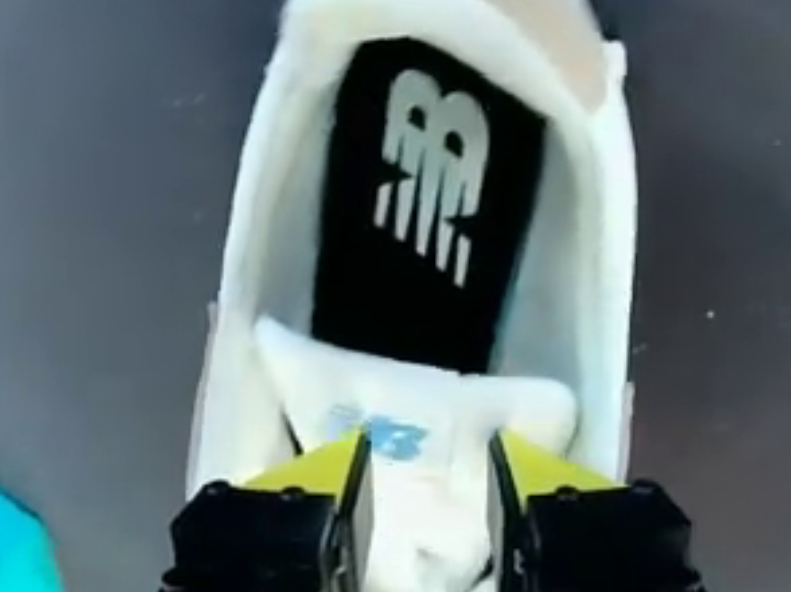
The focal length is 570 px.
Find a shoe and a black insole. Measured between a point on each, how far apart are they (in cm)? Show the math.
Shoe: at (426, 265), depth ≈ 16.3 cm
Black insole: at (431, 149), depth ≈ 15.6 cm
Difference in the image plane ≈ 3.2 cm
Depth difference = 16.3 - 15.6 = 0.7 cm
Straight-line distance = sqrt(difference in the image plane^2 + depth difference^2) = sqrt(3.2^2 + 0.7^2) = 3.3 cm
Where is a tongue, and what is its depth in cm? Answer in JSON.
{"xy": [426, 418], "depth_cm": 11.0}
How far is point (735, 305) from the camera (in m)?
0.19
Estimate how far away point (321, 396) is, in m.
0.11
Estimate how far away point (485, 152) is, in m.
0.15
